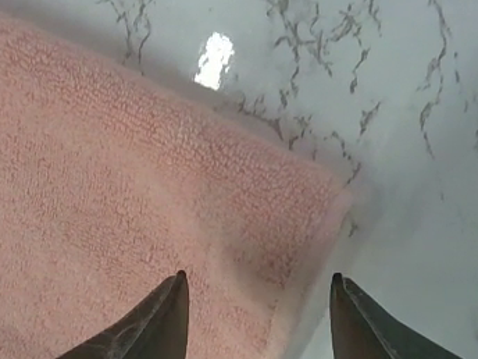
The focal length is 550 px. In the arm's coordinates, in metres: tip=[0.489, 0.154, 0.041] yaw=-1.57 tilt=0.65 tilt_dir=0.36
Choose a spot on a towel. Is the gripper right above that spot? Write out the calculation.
Towel: at (18, 185)
Where the gripper would land: (279, 262)
Gap right in the picture ≈ -0.092 m
Gap up in the picture ≈ 0.022 m
Picture right, in the arm's axes = (cos(yaw), sin(yaw)) = (cos(-1.57), sin(-1.57)) = (0.001, -1.000)
Picture up, in the arm's axes = (-sin(yaw), cos(yaw)) = (1.000, 0.001)
Move = gap right × picture right + gap up × picture up = -0.092 × (0.001, -1.000) + 0.022 × (1.000, 0.001) = (0.022, 0.092) m
Goal = tip + move = (0.489, 0.154) + (0.022, 0.092) = (0.511, 0.246) m
Distance to move = √(0.022² + 0.092²) = 0.095 m
Lined up (within 0.02 m)? 0.095 ≥ 0.02, so no
